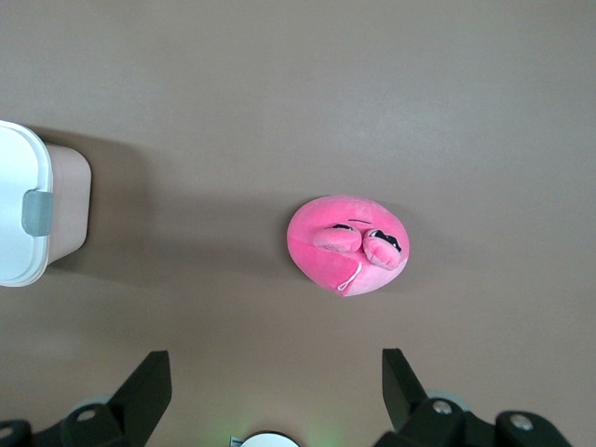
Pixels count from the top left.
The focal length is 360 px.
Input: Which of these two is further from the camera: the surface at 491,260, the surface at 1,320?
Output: The surface at 1,320
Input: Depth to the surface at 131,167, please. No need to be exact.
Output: About 65 cm
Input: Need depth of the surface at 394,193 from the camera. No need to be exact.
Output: About 62 cm
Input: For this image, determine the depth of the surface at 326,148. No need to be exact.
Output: About 61 cm
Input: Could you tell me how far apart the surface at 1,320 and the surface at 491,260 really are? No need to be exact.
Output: About 96 cm
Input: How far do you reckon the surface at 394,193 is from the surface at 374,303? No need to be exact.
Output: About 20 cm
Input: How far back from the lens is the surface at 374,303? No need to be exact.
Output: About 66 cm
